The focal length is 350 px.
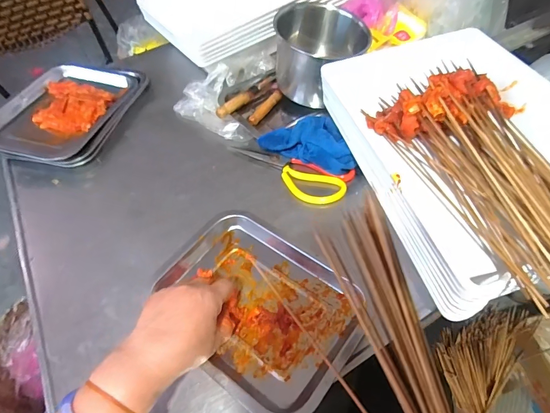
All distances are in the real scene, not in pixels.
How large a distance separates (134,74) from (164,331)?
0.584 m

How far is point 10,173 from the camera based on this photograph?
2.130ft

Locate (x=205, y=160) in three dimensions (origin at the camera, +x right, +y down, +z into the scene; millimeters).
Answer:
(-112, -74, 602)

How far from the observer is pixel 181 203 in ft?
1.786

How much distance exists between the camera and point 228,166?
58.7 cm

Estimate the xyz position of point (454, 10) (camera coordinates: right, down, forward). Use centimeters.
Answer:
(33.2, -35.8, 62.9)

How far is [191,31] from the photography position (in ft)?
2.479

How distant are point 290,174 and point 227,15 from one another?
1.485 feet

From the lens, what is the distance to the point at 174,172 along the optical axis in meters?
0.593

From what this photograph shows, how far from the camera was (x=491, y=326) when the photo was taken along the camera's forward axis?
1.890ft

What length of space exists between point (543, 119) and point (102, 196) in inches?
25.59

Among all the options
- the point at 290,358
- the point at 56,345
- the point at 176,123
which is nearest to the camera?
the point at 290,358

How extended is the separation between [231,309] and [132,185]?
0.290 meters

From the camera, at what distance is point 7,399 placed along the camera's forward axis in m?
0.727

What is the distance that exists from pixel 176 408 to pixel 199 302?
0.132 meters

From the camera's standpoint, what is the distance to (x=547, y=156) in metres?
0.425

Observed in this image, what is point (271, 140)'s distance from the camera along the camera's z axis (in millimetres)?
553

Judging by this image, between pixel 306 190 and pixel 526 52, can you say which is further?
pixel 526 52

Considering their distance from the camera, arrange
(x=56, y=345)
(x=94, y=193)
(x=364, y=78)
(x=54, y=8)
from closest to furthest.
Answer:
(x=56, y=345), (x=364, y=78), (x=94, y=193), (x=54, y=8)

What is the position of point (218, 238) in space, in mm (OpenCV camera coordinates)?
(-76, 46, 494)

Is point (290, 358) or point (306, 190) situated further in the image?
point (306, 190)

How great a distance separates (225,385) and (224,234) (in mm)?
199

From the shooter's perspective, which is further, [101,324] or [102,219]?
[102,219]
